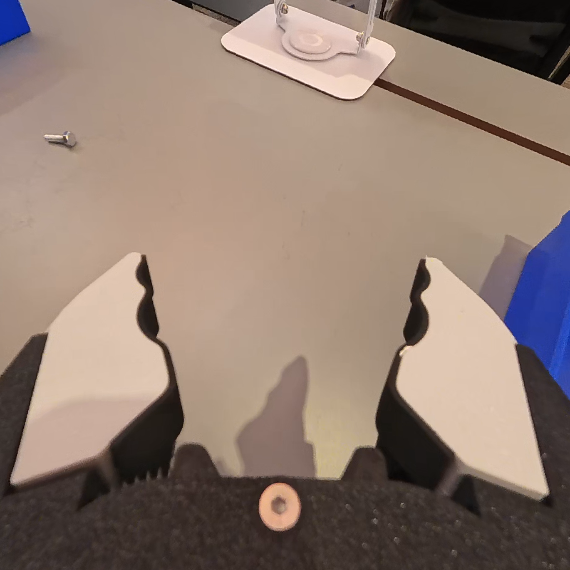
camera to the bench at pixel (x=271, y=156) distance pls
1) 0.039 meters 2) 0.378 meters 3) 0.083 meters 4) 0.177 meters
2) 0.378 meters
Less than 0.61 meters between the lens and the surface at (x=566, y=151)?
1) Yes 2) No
1) Yes
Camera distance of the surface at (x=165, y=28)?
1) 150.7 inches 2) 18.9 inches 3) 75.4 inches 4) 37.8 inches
2) 18.9 inches
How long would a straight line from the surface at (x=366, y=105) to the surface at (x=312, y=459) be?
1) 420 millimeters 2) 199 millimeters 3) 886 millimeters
1) 420 millimeters
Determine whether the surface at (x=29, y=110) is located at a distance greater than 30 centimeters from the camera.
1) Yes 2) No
1) Yes
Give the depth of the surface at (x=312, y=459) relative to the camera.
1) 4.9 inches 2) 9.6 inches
2) 9.6 inches
